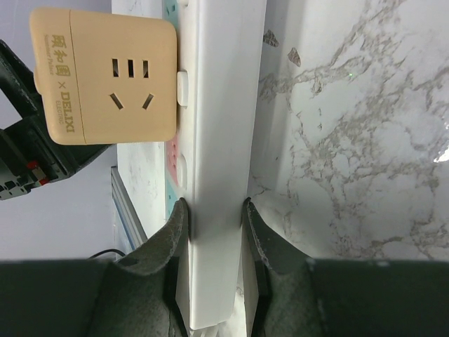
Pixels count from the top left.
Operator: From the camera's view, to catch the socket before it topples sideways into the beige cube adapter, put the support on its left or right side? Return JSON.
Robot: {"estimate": "left"}
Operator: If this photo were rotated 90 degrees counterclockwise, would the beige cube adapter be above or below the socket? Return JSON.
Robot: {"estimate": "below"}
